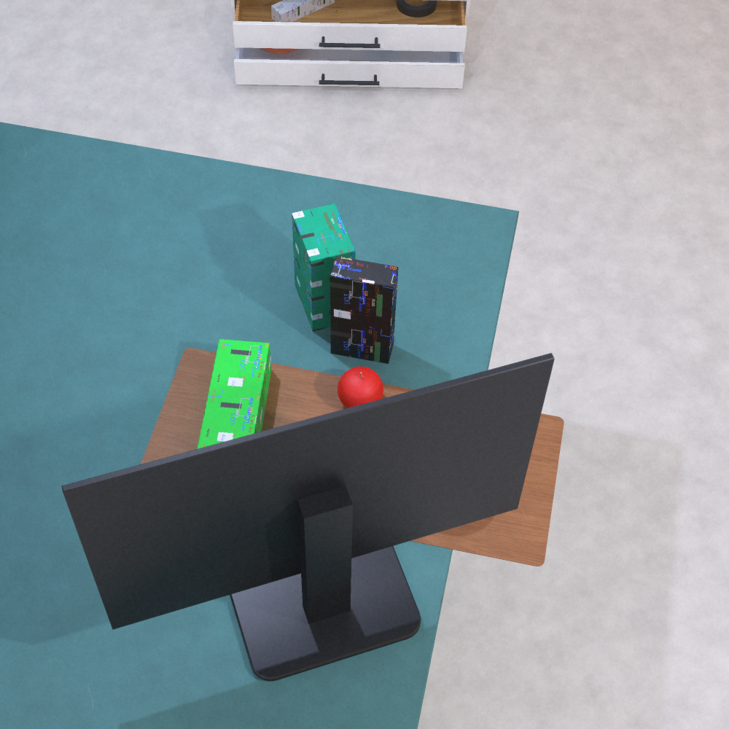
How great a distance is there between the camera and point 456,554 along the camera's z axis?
94.24 inches

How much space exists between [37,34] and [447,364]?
6.807ft

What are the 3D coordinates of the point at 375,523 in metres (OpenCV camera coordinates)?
(0.013, 0.185, 1.403)

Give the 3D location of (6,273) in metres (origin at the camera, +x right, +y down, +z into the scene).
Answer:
(-0.548, -0.140, 1.842)

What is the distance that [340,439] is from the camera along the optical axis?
1231 mm

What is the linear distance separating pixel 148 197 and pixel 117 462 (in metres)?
0.500

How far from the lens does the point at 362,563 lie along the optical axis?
61.02 inches

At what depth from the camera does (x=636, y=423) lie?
258.7 cm

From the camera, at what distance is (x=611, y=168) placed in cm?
304.6

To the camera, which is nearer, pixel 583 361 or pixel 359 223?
pixel 359 223

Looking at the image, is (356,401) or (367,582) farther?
(356,401)

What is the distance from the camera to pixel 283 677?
4.803 ft

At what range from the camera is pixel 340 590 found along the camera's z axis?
145.4 centimetres

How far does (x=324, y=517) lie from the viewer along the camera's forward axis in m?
1.294

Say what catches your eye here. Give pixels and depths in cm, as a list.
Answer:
- box (318, 259): 166.0 cm

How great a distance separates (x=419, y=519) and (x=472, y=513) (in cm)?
7.4

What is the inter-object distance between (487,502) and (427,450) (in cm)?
18.6

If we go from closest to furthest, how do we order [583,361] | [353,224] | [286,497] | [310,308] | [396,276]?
1. [286,497]
2. [396,276]
3. [310,308]
4. [353,224]
5. [583,361]
